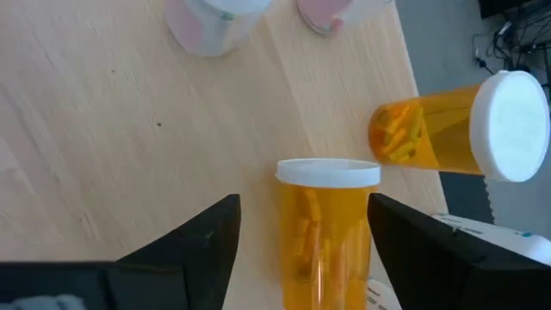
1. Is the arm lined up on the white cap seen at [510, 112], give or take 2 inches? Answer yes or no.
no
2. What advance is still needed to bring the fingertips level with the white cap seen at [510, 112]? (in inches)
0.5 inches
